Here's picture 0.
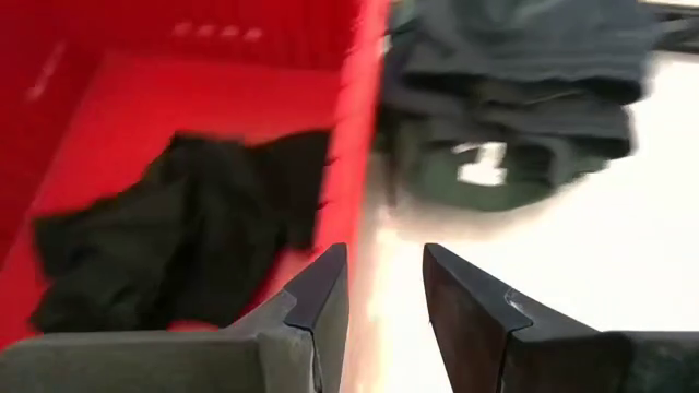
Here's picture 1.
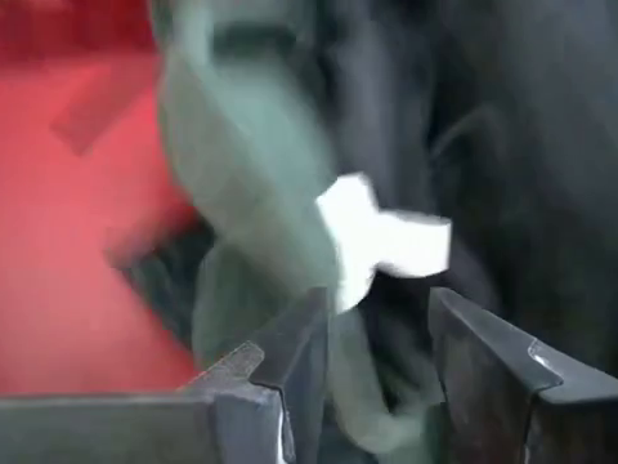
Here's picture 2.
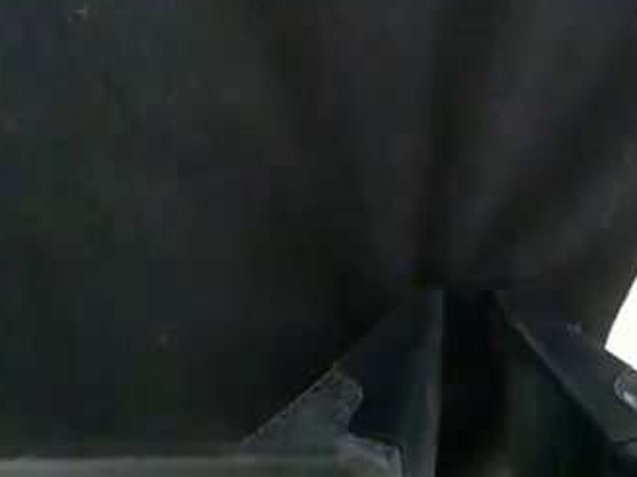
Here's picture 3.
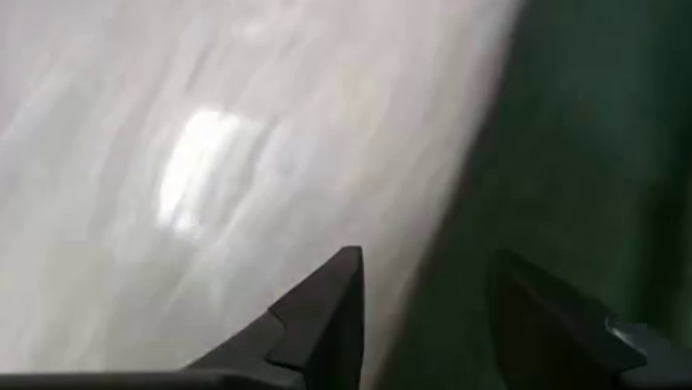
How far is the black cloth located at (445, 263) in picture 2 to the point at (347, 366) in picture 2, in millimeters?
Roughly 38 millimetres in a straight line.
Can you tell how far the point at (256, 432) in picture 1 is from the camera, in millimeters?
Maybe 48 millimetres.
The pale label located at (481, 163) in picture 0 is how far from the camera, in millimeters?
The camera is 359 millimetres from the pale label located at (481, 163) in picture 0.
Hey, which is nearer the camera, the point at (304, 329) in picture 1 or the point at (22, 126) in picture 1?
The point at (304, 329) in picture 1 is nearer.
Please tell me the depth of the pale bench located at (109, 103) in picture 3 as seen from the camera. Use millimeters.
Its depth is about 139 millimetres.
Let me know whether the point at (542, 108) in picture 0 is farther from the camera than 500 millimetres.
no
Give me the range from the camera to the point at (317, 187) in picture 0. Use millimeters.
Somewhere near 375 millimetres.
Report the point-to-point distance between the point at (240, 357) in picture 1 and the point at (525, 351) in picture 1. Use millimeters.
About 48 millimetres, straight-line.
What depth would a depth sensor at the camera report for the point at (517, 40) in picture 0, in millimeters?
It's roughly 338 millimetres from the lens.
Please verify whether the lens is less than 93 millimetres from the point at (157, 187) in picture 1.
no
